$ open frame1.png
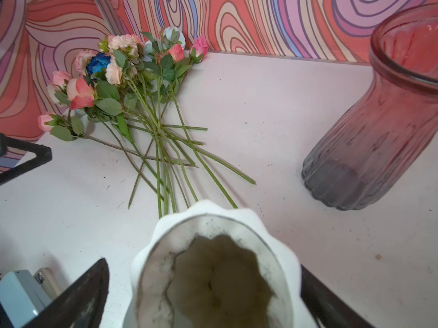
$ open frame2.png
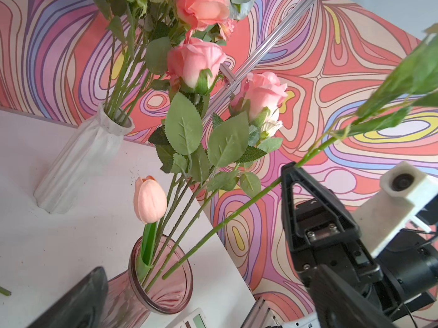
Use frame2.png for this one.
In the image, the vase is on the left.
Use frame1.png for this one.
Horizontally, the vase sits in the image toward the right.
